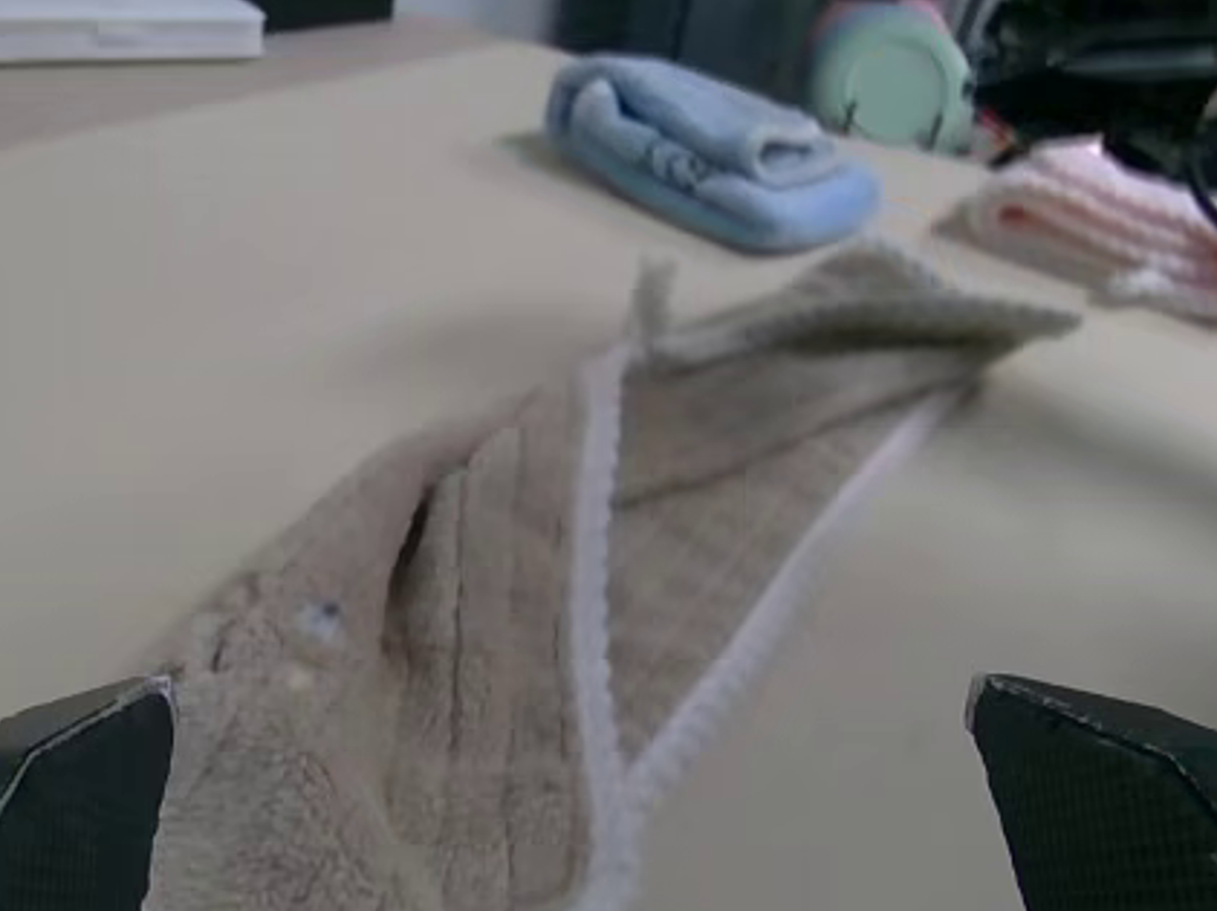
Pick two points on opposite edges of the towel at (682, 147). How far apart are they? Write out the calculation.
True size: about 18.2 cm
Endpoints: (551, 99), (868, 216)
Apparent size = sqrt((868 - 551)^2 + (216 - 99)^2) = 338 px
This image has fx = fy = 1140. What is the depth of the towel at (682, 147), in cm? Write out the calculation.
Depth = focal length * true size / apparent size = 1140 * 18.2 / 338 = 61.4 cm
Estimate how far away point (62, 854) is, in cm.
7.7
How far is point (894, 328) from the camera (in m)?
0.424
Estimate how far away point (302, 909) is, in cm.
19.6
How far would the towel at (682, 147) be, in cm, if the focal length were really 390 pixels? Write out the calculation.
Depth = focal length * true size / apparent size = 390 * 18.2 / 338 = 21.0 cm
